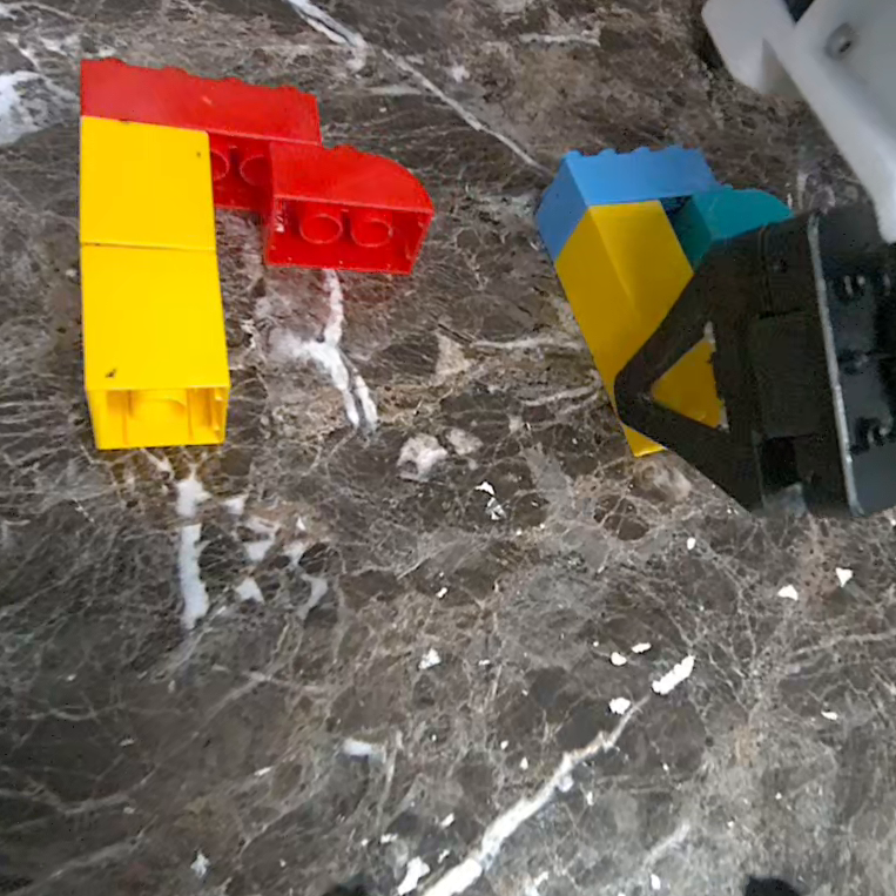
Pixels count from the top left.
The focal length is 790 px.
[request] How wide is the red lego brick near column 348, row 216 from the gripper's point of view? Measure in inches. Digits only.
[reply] 1.9
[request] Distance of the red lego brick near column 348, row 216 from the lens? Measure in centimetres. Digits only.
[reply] 24.4
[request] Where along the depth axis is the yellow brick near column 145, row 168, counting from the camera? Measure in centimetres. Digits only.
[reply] 21.1
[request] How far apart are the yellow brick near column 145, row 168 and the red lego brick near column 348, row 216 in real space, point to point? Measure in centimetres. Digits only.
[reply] 5.7
